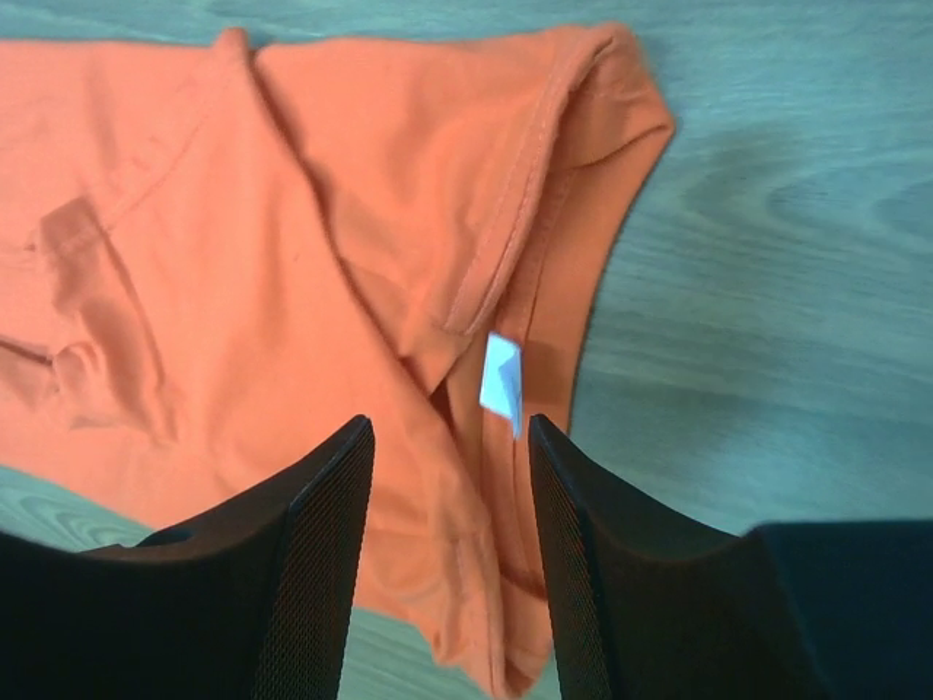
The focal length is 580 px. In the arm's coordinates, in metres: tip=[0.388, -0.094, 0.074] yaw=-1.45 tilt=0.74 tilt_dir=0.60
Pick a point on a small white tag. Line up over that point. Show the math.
Small white tag: at (500, 390)
Going straight down, the gripper lands at: (501, 387)
Gap right in the image ~ -0.001 m
Gap up in the image ~ -0.002 m
Image right, in the arm's axes = (cos(yaw), sin(yaw)) = (cos(-1.45), sin(-1.45)) = (0.121, -0.993)
Image up, in the arm's axes = (-sin(yaw), cos(yaw)) = (0.993, 0.121)
Move = gap right * image right + gap up * image up = -0.001 * (0.121, -0.993) + (-0.002) * (0.993, 0.121) = (-0.002, 0.001) m
New position = tip + move = (0.388, -0.094) + (-0.002, 0.001) = (0.386, -0.093) m
Length of the move = sqrt((-0.002)**2 + 0.001**2) = 0.002 m
Lined up to begin with (within 0.02 m)? 0.002 < 0.02, so yes
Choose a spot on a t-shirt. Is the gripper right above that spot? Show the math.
T-shirt: at (267, 244)
Going straight down, the gripper lands at: (501, 387)
Gap right in the image ~ -0.092 m
Gap up in the image ~ 0.044 m
Image right, in the arm's axes = (cos(yaw), sin(yaw)) = (cos(-1.45), sin(-1.45)) = (0.121, -0.993)
Image up, in the arm's axes = (-sin(yaw), cos(yaw)) = (0.993, 0.121)
Move = gap right * image right + gap up * image up = -0.092 * (0.121, -0.993) + 0.044 * (0.993, 0.121) = (0.033, 0.097) m
New position = tip + move = (0.388, -0.094) + (0.033, 0.097) = (0.421, 0.003) m
Length of the move = sqrt(0.033**2 + 0.097**2) = 0.102 m
Lined up (within 0.02 m)? 0.102 >= 0.02, so no
